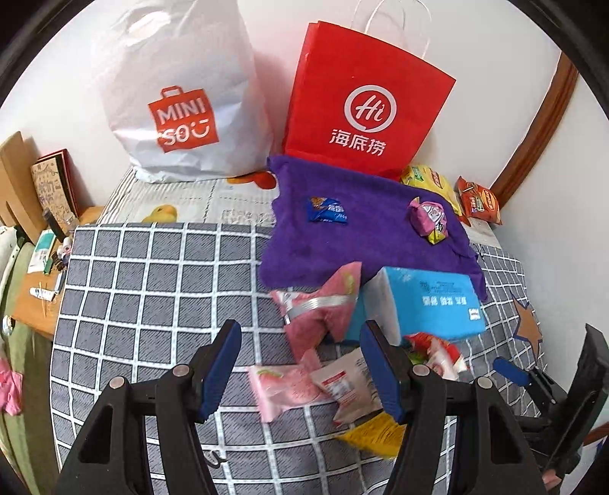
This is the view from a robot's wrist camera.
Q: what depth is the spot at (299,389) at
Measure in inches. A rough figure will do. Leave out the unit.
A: 7
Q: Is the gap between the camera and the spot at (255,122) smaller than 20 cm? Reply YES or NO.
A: NO
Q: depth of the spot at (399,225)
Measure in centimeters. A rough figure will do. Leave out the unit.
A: 37
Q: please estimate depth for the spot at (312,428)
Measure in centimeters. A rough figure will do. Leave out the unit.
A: 18
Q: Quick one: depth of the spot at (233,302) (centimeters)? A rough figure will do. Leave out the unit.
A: 23
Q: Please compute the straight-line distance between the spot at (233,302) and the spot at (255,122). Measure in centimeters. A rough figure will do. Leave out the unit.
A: 25
